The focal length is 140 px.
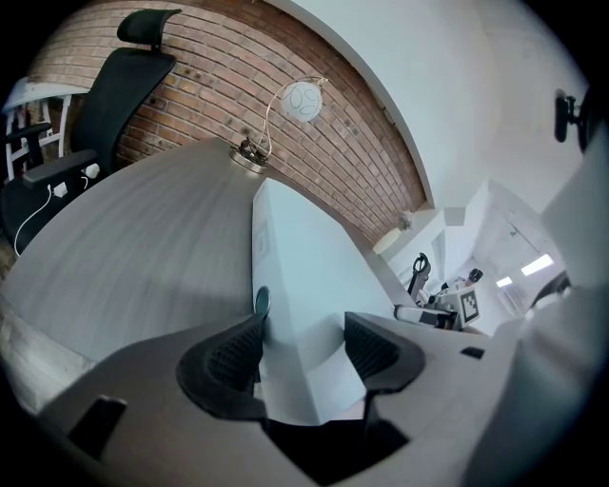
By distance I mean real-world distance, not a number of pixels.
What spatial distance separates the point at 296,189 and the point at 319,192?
0.244 meters

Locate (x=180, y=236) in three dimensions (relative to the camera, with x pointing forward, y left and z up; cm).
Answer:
(13.4, 14.1, 0.8)

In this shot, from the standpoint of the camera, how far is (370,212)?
3.673ft

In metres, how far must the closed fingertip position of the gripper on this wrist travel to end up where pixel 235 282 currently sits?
0.090

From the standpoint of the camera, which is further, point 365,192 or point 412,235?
point 412,235

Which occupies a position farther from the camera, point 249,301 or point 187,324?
point 249,301

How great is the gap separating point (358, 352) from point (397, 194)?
1.324m

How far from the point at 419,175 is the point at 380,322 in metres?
1.426

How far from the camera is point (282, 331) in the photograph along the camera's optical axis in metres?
0.084

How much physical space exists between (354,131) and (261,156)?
57.1cm

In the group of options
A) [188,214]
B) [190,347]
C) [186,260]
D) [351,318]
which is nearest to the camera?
[190,347]

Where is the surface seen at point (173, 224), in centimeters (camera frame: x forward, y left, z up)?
(13.6, 15.6, 2.3)

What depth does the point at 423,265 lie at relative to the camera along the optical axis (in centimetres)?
96.7

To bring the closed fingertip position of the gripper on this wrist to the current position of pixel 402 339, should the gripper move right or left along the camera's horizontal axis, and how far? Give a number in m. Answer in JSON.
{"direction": "right", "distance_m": 0.035}

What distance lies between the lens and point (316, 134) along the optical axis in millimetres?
648

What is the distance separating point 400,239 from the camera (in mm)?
1324

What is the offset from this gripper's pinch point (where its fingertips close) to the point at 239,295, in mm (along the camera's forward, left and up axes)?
(27, 75, 0)

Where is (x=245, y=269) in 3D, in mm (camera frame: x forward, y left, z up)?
(164, 71, -32)

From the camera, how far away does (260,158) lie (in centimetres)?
48.5

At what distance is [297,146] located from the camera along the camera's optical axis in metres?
0.672

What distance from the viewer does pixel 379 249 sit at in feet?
2.966

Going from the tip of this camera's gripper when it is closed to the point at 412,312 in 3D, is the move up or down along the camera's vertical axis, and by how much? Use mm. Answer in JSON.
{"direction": "down", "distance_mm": 53}

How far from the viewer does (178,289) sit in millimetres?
101

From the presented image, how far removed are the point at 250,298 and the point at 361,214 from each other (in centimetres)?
113.3

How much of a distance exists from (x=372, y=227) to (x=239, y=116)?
1.280 m

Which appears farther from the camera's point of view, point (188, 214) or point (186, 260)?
point (188, 214)

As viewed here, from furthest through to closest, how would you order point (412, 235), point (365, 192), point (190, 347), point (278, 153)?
point (412, 235) > point (365, 192) > point (278, 153) > point (190, 347)
